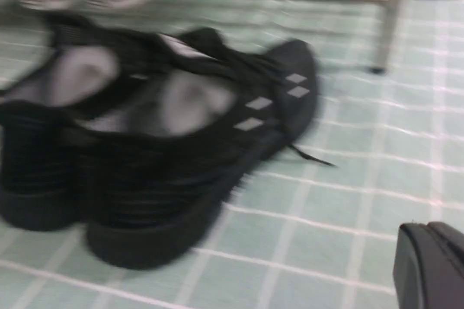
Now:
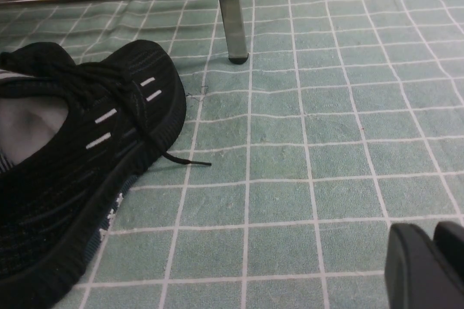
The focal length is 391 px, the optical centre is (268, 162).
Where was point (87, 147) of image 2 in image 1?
[234, 127]
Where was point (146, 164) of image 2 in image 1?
[274, 153]
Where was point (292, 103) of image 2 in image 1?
[428, 121]
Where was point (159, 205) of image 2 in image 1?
[279, 193]
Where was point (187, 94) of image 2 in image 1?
[318, 94]
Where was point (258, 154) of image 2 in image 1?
[382, 164]
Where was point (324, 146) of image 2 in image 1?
[455, 172]
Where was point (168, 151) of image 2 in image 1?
[293, 143]
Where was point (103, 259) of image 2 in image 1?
[224, 229]
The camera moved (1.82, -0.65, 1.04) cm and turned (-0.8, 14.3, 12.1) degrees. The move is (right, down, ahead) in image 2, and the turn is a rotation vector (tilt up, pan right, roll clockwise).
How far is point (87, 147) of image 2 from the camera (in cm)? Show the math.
In image 1: (234, 127)
Lens distortion: small
Without the rotation = (234, 127) rotated by (0.8, -14.3, -12.1) degrees = (124, 138)
Parallax in x = 124 − 87 = 37 px
Pixels from centre = 124 − 268 = -144 px
Depth = (focal length × move right − pixels from centre × move ahead) ÷ parallax = (391 × 1.82 − (-144) × 1.04) ÷ 37 = (711.62 − (-149.76)) ÷ 37 = 861.38 ÷ 37 = 23.3 cm
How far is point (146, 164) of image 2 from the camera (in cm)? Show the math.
In image 1: (274, 153)
Lens distortion: small
Without the rotation = (274, 153) rotated by (0.8, -14.3, -12.1) degrees = (173, 157)
Parallax in x = 173 − 146 = 27 px
Pixels from centre = 173 − 268 = -95 px
Depth = (focal length × move right − pixels from centre × move ahead) ÷ parallax = (391 × 1.82 − (-95) × 1.04) ÷ 27 = (711.62 − (-98.8)) ÷ 27 = 810.42 ÷ 27 = 30.0 cm
